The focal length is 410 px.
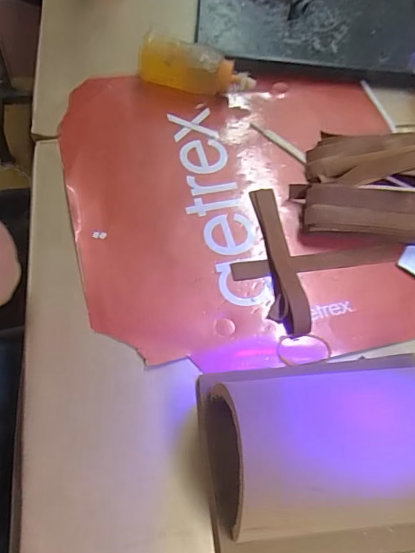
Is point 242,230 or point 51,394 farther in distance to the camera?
point 242,230

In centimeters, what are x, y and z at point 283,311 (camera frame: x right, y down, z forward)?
(7.3, 3.6, 40.2)

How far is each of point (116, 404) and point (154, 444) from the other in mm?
50

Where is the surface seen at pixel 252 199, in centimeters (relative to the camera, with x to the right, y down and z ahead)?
(4.9, -8.2, 47.4)

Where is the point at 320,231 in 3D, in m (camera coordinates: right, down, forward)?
(0.118, -0.044, 0.447)

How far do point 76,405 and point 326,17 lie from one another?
1.936ft

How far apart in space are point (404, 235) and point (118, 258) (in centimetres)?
30.0

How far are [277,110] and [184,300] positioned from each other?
0.29 meters

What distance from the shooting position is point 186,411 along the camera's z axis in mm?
358

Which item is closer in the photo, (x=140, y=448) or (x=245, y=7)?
(x=140, y=448)

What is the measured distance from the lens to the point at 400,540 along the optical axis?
315 mm

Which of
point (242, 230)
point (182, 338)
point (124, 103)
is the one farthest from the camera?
point (124, 103)

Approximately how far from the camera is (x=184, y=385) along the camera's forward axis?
370 mm

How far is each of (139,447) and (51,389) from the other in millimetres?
95

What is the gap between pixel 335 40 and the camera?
1.926 feet

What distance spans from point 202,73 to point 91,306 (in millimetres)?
320

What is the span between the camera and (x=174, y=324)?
0.40m

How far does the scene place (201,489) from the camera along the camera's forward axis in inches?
12.84

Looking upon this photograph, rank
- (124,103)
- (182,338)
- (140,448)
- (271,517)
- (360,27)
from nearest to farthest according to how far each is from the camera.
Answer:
(271,517) → (140,448) → (182,338) → (124,103) → (360,27)

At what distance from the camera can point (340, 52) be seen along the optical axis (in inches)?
22.56

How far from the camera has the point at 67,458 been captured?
0.33 metres

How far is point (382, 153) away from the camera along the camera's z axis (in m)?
0.48

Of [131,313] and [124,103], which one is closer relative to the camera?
[131,313]
